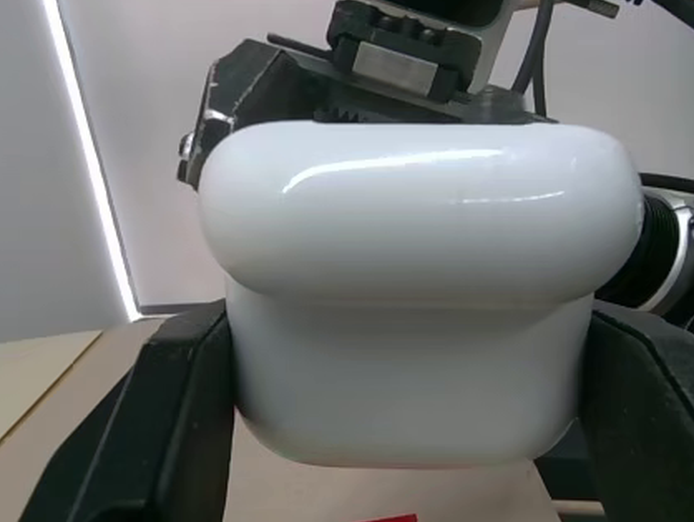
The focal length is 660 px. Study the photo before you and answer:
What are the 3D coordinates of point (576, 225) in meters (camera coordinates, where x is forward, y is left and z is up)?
(0.072, -0.025, 0.004)

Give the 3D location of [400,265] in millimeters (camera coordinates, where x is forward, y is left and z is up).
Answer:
(75, -6, -1)

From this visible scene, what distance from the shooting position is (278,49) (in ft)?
0.457

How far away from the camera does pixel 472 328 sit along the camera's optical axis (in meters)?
0.087

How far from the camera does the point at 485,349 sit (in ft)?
0.287

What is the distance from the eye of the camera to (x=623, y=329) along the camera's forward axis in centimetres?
8.3

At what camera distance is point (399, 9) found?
155mm

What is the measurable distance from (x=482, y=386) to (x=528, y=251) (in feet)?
0.078

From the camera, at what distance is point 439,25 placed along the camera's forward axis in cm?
15.5

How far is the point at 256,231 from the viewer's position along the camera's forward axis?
0.074 meters

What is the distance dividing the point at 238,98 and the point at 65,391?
0.519 meters

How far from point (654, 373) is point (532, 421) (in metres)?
0.019

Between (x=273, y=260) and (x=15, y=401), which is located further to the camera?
(x=15, y=401)

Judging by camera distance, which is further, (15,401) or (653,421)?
(15,401)

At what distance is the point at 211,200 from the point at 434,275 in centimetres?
2.7

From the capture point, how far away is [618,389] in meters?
0.082

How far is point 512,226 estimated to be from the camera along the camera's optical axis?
73 mm

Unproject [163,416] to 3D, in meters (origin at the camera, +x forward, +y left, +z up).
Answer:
(0.067, 0.019, -0.016)

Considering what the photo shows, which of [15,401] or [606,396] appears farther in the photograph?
[15,401]

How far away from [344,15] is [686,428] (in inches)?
4.70
